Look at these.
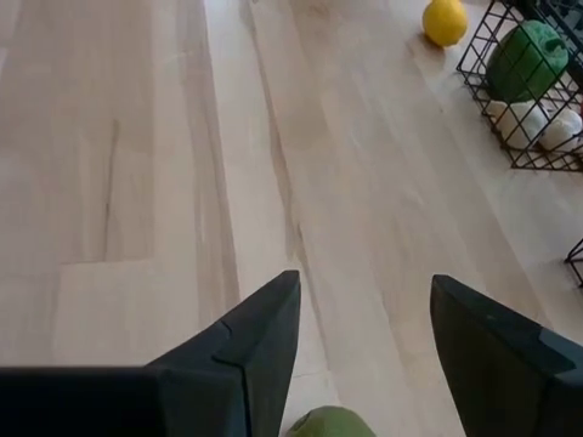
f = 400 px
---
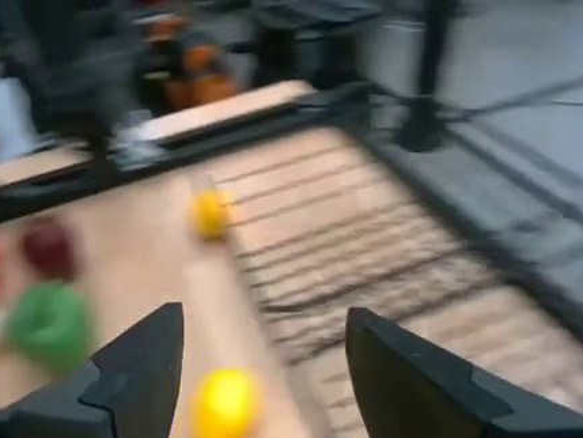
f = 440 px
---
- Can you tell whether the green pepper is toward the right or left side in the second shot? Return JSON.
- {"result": "left"}
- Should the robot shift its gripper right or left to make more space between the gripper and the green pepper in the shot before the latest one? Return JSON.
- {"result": "left"}
